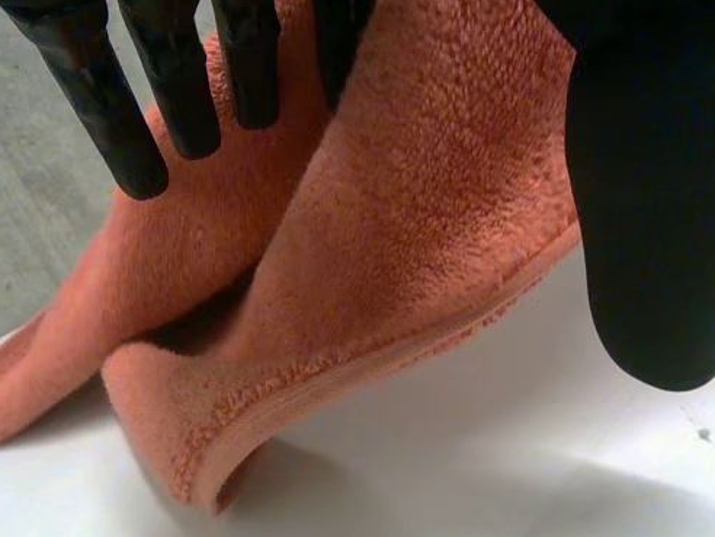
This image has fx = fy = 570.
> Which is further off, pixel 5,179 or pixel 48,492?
Pixel 5,179, it's more distant.
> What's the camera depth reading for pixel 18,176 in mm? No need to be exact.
The depth is 530 mm.
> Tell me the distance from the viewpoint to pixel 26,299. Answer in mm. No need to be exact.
Approximately 536 mm.
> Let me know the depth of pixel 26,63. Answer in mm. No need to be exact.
About 532 mm.
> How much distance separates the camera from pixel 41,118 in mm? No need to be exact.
Estimated at 540 mm.
